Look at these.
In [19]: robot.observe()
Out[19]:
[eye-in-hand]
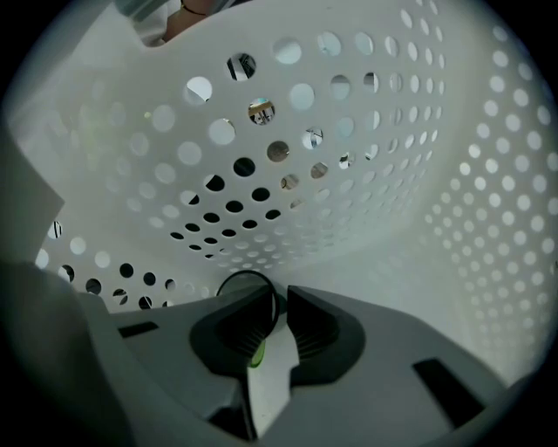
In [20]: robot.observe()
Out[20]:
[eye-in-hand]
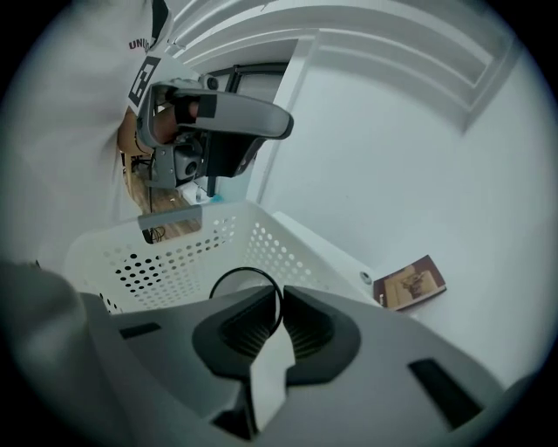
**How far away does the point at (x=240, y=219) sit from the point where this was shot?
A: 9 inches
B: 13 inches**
A

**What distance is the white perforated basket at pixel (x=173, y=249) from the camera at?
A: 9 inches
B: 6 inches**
B

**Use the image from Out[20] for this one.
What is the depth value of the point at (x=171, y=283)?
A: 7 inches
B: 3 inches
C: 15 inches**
A

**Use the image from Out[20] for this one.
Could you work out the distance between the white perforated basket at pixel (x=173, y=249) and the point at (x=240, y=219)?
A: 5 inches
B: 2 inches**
A

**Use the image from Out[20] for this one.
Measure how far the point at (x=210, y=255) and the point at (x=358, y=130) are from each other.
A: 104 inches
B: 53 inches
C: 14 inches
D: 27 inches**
D

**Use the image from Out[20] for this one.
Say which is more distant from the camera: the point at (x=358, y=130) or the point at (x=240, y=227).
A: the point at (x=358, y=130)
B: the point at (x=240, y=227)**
A

